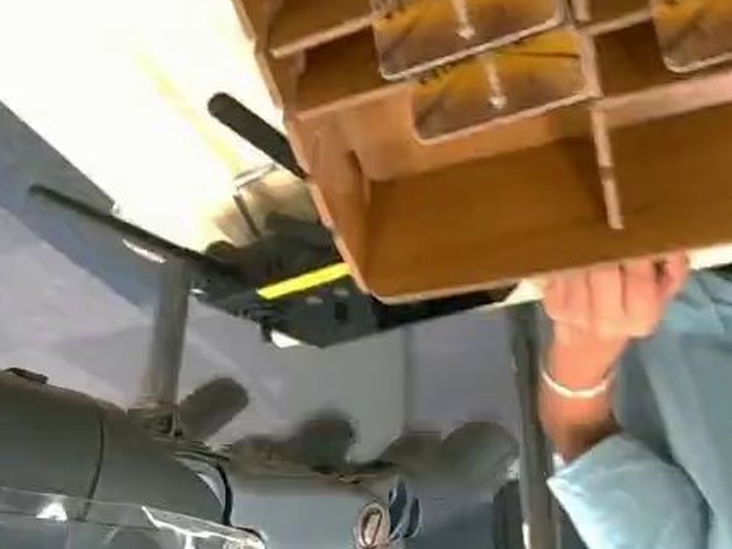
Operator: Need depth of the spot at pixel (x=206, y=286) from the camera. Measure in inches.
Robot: 17.4 inches.
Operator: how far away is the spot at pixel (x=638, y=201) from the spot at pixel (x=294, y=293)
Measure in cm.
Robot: 22.4 centimetres.
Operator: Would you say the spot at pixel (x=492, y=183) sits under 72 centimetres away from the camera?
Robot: Yes.
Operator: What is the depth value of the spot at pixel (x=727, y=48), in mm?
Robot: 206 millimetres.
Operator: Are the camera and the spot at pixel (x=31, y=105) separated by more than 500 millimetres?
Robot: No.
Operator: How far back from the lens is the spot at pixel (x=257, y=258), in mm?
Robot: 436 millimetres.
